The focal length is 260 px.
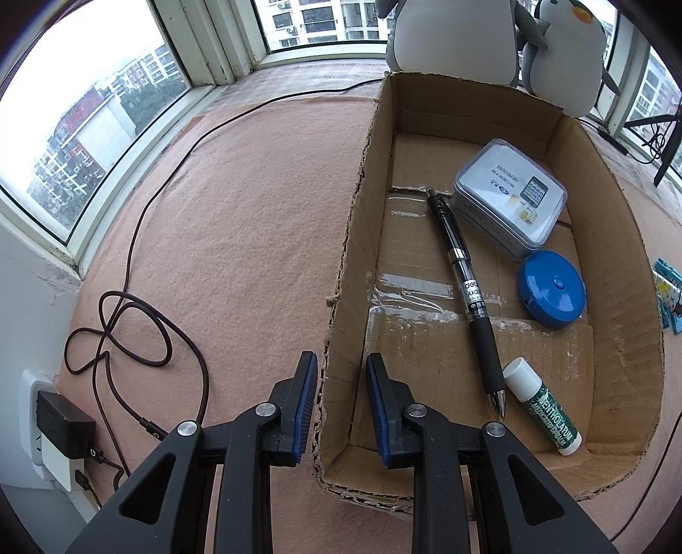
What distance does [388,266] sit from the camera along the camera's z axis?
0.156m

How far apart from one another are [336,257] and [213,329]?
0.094 metres

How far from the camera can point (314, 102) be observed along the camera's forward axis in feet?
0.830

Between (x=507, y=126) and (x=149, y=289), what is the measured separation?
341mm

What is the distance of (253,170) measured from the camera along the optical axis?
21.3 centimetres

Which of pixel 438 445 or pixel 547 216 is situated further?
pixel 547 216

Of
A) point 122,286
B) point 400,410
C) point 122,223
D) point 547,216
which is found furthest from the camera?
point 122,223

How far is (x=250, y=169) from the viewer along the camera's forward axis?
21.5 centimetres

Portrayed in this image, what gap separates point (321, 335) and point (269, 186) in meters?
0.133

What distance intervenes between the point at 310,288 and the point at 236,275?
0.056 meters

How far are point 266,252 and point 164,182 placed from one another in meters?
0.196

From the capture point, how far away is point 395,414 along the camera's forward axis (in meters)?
0.079

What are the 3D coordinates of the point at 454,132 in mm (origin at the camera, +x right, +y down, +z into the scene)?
(99, -141, 189)

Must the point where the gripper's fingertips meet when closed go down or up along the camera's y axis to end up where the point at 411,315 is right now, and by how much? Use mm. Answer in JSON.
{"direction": "up", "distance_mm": 21}

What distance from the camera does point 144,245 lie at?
0.201 metres

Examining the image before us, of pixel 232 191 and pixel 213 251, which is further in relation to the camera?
pixel 232 191

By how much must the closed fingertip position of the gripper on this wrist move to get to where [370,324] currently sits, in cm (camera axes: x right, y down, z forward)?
(1.5, -1.6, 1.1)

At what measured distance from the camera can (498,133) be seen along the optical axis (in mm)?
174

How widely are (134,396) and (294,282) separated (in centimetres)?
15.9

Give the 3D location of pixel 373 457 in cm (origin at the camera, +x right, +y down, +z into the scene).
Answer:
(1.5, 8.3, 11.3)

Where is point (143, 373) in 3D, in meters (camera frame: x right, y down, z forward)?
(-0.152, 0.063, 0.151)

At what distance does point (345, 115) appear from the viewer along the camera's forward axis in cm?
23.2

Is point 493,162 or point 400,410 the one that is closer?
point 400,410

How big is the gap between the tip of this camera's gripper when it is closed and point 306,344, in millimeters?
27

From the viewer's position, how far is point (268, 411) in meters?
0.078

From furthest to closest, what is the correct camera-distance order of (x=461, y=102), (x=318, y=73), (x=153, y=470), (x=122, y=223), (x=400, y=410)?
(x=318, y=73) > (x=122, y=223) > (x=461, y=102) > (x=400, y=410) > (x=153, y=470)

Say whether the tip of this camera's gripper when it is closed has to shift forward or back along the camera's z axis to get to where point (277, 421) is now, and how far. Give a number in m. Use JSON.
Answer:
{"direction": "back", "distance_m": 0.055}
